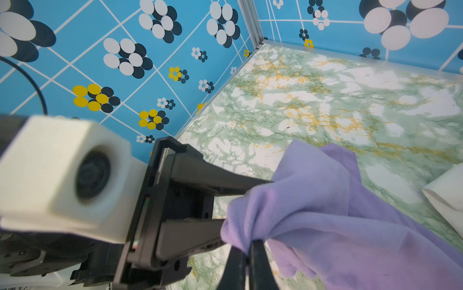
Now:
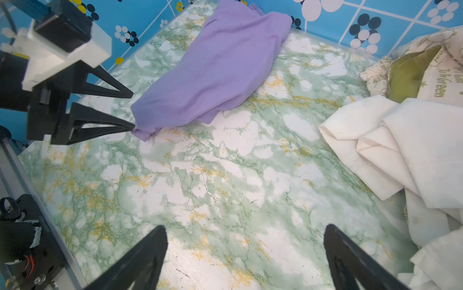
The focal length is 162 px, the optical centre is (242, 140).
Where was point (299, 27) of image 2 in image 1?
[377, 57]
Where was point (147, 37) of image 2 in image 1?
[221, 84]
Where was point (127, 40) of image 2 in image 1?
[206, 89]
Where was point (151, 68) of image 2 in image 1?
[225, 114]
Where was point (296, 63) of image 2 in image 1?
[379, 101]
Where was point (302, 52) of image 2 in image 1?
[385, 88]
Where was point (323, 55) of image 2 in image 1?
[417, 90]
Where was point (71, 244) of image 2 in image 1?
hidden
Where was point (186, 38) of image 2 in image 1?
[253, 83]
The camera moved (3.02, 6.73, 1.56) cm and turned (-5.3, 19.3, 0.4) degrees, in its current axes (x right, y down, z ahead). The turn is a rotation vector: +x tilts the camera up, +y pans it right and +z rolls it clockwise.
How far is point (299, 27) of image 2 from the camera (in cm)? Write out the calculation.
Same point in image 1: (377, 57)
Lens distortion: small, but non-square pixels can throw off triangulation
Depth ≈ 49.8 cm
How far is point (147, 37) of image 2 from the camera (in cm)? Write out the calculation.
Same point in image 1: (221, 84)
Lens distortion: small, but non-square pixels can throw off triangulation
Depth ≈ 61.2 cm
